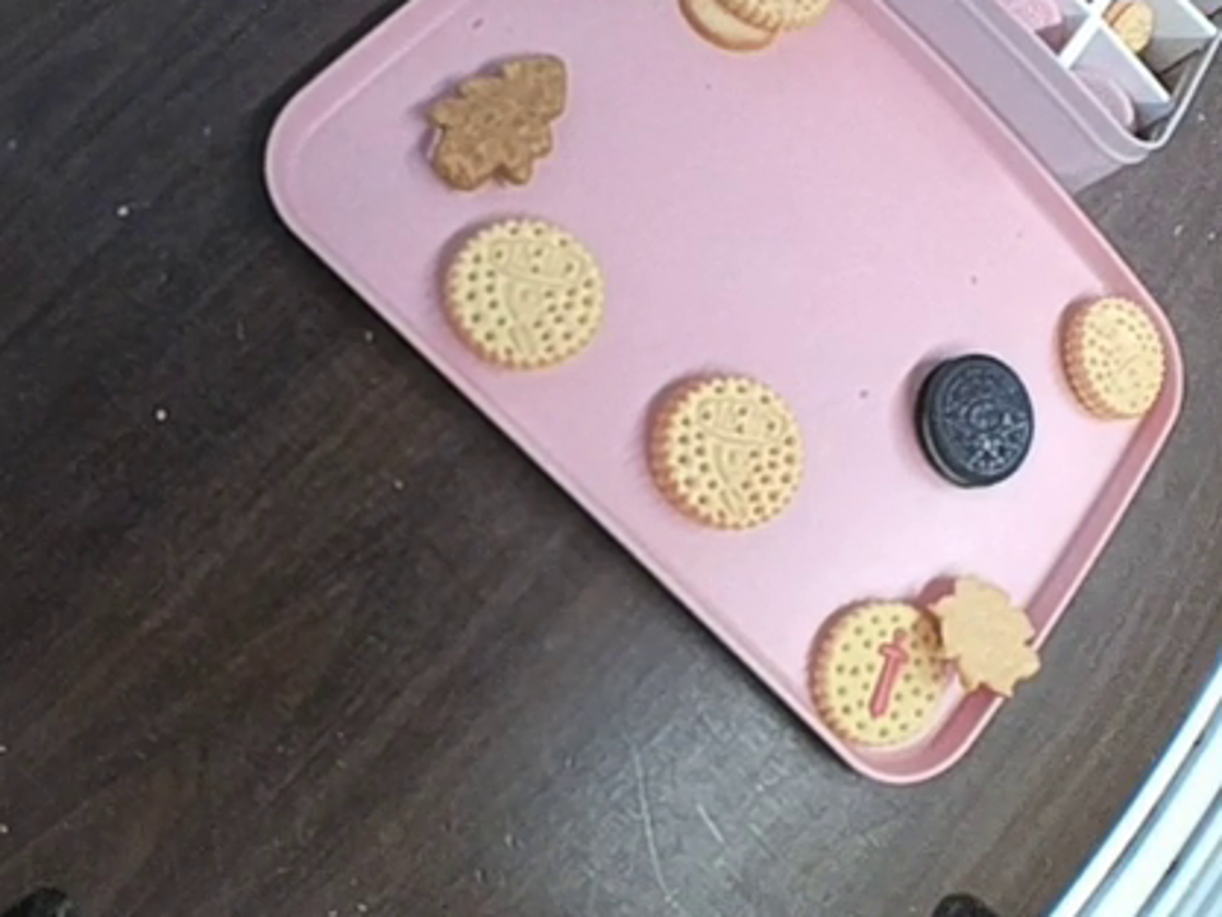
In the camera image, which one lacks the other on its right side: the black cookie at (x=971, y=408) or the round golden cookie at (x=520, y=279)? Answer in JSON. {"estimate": "the black cookie"}
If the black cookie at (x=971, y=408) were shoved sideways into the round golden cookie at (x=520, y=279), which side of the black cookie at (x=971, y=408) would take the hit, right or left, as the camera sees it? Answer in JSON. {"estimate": "left"}
